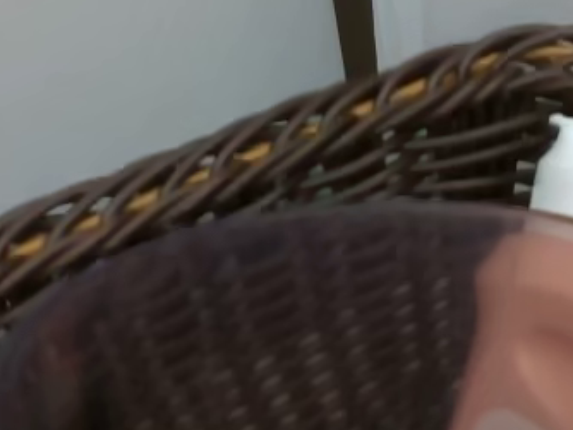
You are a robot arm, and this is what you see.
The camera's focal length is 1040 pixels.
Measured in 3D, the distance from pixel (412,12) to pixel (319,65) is 3.4 cm.
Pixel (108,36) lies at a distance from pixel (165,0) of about 1.8 cm.
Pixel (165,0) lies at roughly 28.0 cm from the camera.
